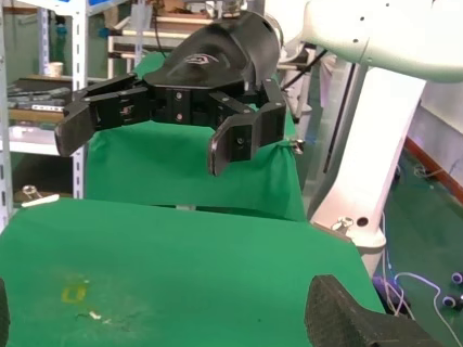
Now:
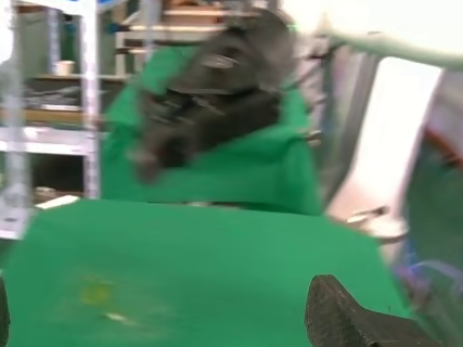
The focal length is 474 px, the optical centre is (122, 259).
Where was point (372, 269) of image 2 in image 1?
[359, 275]
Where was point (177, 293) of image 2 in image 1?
[159, 293]
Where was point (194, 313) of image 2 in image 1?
[176, 314]
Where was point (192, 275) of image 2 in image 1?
[175, 276]
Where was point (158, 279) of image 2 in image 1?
[141, 279]
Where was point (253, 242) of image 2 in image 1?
[236, 245]
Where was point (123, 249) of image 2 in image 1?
[106, 249]
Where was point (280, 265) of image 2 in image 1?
[263, 268]
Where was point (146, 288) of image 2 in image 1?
[128, 288]
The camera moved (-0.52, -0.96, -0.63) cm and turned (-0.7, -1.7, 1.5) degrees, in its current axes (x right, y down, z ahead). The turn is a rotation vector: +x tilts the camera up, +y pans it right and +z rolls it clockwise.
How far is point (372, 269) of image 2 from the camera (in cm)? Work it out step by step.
Match in image 1: (359, 275)
Lens distortion: small
Without the rotation = (359, 275) rotated by (0.7, 1.7, -1.5) degrees = (377, 263)
Parallax in y = 263 - 269 = -6 px, too small to triangulate
Estimated depth ≈ 70.7 cm
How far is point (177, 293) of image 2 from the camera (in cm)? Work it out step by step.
Match in image 1: (159, 293)
Lens distortion: small
Without the rotation = (159, 293) rotated by (0.7, 1.7, -1.5) degrees = (174, 286)
Parallax in y = 286 - 293 = -7 px, too small to triangulate
Estimated depth ≈ 67.8 cm
